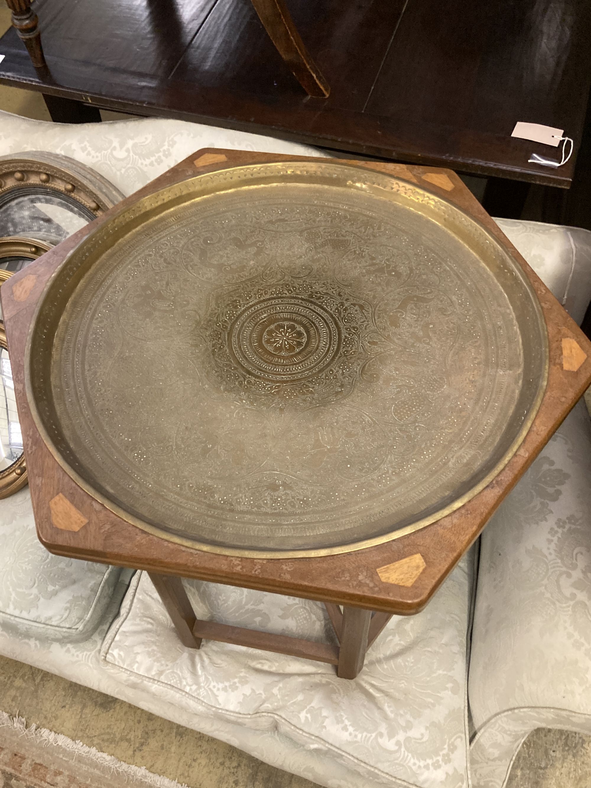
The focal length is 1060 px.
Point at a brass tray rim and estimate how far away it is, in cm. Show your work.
Position in the image: (288, 552)
Opposite edges: (28, 391), (548, 363)
Apparent size = sqrt((548 - 28)^2 + (391 - 363)^2) = 521 px
Real size ≈ 56.3 cm
Distance from the camera = focal length * real size / apparent size = 1060 * 56.3 / 521 = 114.5 cm
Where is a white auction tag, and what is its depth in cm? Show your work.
Position in the image: (538, 133)
Opposite edges: (513, 129), (562, 138)
Apparent size = sqrt((562 - 513)^2 + (138 - 129)^2) = 50 px
Real size ≈ 8.0 cm
Distance from the camera = focal length * real size / apparent size = 1060 * 8.0 / 50 = 169.6 cm
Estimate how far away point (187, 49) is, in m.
1.942
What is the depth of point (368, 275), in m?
1.361
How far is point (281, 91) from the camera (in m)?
1.833
